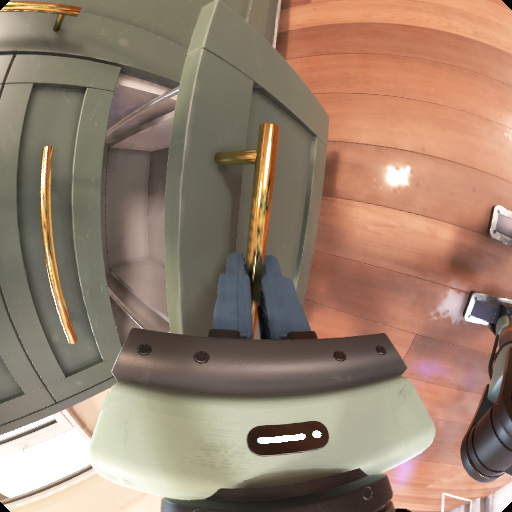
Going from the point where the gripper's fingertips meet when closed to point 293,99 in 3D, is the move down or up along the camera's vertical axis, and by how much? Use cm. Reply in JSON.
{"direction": "up", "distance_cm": 18.8}

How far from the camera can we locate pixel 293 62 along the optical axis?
43.4 centimetres

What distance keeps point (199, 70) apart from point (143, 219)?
0.595 meters

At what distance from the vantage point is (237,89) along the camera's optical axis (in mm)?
127

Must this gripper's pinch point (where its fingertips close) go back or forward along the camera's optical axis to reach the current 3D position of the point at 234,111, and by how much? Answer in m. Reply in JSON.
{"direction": "back", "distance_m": 0.021}

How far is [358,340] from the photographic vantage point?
67mm

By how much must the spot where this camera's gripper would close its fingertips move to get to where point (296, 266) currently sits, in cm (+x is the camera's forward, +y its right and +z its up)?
(18.3, 6.8, -0.6)

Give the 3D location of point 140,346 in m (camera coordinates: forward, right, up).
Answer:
(0.054, -0.035, -0.027)

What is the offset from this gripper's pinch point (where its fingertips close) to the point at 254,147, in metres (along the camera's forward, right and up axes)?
(0.023, 0.002, 0.109)

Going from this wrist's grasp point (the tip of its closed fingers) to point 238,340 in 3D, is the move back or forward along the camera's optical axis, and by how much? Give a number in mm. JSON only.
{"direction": "back", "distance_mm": 89}

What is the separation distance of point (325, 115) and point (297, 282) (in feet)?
0.934

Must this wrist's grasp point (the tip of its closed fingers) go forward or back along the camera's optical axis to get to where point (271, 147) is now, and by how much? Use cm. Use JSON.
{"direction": "back", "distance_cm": 4.4}

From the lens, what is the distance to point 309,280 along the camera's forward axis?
0.554 metres

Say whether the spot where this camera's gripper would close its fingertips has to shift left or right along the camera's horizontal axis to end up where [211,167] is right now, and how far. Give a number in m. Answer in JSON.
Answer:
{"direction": "left", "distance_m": 0.026}

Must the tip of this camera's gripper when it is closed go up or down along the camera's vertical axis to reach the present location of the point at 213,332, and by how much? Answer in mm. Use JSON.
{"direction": "down", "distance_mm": 18}

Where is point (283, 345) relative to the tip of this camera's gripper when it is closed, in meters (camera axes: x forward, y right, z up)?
(-0.089, 0.012, -0.018)

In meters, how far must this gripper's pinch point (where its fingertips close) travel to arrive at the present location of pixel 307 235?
0.197

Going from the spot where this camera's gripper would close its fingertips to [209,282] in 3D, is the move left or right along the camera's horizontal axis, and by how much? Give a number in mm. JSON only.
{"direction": "left", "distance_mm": 32}

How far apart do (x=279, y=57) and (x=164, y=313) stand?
1.436 ft

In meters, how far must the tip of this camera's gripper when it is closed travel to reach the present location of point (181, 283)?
0.050
